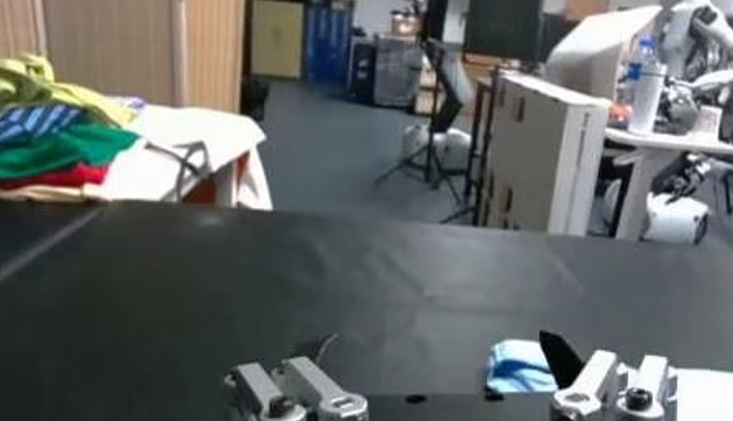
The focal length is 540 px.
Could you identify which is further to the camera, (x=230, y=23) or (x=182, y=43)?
(x=230, y=23)

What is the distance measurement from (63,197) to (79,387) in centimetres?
36.1

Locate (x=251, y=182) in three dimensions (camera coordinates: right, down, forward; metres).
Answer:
(-0.258, -0.063, 1.264)

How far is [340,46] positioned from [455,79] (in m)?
4.11

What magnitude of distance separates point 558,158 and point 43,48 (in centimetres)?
189.4

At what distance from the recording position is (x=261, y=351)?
405 mm

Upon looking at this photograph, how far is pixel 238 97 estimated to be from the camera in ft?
8.69

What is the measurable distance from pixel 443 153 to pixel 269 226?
3.29 metres

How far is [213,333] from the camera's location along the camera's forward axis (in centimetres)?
42.5

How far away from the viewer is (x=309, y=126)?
4.98m

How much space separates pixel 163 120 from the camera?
1.08 m

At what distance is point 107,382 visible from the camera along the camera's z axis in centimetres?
36.5

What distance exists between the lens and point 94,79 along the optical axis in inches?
83.74

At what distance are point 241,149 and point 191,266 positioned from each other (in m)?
0.59

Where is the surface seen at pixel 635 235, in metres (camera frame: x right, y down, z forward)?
(0.842, 0.077, 1.606)

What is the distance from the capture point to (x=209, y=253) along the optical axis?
55.2 centimetres

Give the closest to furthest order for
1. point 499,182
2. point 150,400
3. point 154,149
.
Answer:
point 150,400 → point 154,149 → point 499,182

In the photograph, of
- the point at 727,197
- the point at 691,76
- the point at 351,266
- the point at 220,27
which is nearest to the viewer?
the point at 351,266

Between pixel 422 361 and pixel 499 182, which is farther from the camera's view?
pixel 499 182

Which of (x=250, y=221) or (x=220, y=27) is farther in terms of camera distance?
(x=220, y=27)

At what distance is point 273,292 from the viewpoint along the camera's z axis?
19.14 inches

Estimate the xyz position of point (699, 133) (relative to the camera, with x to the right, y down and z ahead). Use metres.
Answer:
(0.930, -0.216, 1.413)

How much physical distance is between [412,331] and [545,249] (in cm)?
25.2
